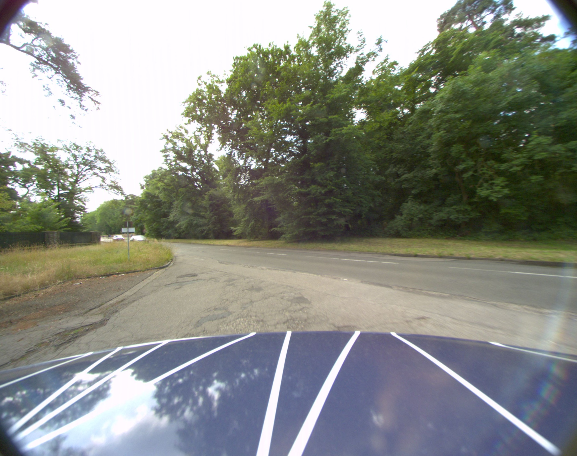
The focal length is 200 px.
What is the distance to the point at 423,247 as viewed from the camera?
12.6m

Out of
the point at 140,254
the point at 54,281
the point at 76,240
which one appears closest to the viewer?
the point at 54,281

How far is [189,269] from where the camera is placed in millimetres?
9661

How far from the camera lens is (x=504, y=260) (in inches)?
333

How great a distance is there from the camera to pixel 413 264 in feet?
29.8

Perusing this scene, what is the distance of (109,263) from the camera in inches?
370

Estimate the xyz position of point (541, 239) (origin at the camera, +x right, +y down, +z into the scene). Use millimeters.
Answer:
(18031, 623, 14475)

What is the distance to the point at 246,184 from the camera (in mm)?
21999

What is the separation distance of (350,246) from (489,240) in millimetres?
10620

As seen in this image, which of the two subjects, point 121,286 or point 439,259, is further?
point 439,259

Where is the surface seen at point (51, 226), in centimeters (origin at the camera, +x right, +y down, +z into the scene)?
(-2806, -45, 2391)

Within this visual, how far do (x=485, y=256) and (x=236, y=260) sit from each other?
12.3 m

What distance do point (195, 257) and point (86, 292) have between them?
26.0 feet

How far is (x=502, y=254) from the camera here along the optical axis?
946cm

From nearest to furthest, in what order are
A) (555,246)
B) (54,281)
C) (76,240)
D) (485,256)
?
(54,281)
(485,256)
(555,246)
(76,240)

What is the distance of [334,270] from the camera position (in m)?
7.98

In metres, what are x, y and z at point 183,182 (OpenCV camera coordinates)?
(-18.87, -8.52, 36.14)

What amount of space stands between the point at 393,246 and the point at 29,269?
18.6 metres

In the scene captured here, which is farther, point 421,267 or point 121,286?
point 421,267

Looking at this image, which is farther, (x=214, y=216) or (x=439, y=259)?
(x=214, y=216)

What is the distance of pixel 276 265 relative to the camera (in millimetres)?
9276

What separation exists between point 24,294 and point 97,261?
15.0ft

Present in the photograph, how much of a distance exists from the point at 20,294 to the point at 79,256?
7.61 meters
